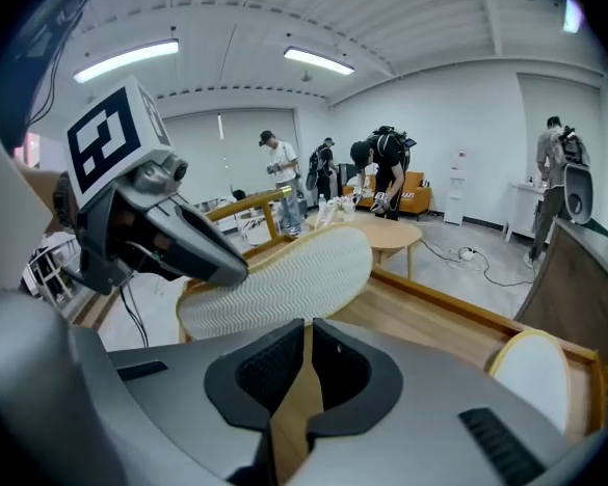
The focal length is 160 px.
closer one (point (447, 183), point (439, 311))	point (439, 311)
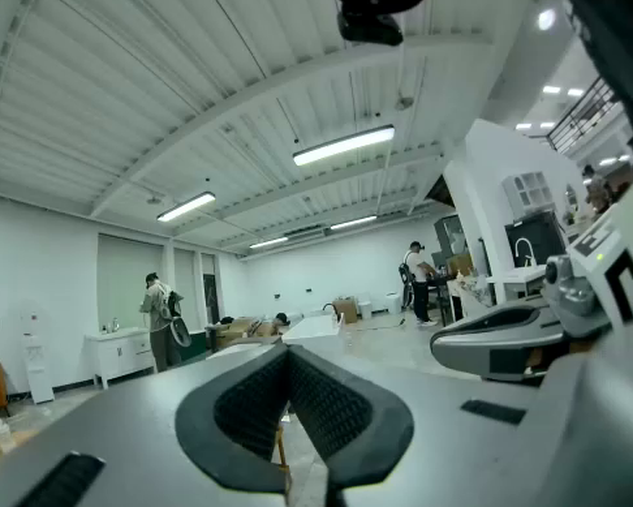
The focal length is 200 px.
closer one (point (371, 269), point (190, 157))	point (190, 157)
